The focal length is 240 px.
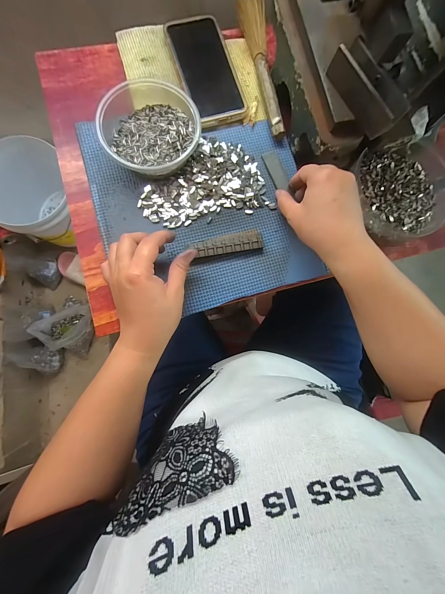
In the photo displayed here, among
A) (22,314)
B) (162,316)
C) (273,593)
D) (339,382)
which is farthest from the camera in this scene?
(22,314)

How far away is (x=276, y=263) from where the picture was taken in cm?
31.6

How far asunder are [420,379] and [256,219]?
261 mm

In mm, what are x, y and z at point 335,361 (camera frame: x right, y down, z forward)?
(201, 113, 428)

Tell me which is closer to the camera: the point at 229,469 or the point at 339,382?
the point at 229,469

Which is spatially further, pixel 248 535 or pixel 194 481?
pixel 194 481

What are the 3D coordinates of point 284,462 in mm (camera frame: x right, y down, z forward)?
(46, 121, 178)

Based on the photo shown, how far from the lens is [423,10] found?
26.4 cm

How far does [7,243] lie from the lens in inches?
30.37

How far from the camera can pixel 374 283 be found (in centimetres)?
25.2

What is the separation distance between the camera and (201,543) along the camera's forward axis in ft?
0.493

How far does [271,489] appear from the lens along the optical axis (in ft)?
0.547

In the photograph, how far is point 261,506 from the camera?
0.161 m

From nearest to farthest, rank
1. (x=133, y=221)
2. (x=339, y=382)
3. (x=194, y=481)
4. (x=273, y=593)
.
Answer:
(x=273, y=593) → (x=194, y=481) → (x=133, y=221) → (x=339, y=382)

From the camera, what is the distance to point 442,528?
0.135m

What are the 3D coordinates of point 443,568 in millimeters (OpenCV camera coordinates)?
(114, 140, 125)

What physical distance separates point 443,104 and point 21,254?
1110mm

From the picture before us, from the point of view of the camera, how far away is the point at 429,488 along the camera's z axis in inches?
5.90

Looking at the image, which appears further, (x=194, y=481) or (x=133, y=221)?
(x=133, y=221)

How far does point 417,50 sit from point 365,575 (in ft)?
1.584

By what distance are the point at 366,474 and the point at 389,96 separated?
33.9 cm

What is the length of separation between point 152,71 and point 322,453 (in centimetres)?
48.6

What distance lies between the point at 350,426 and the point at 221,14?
69.2 cm
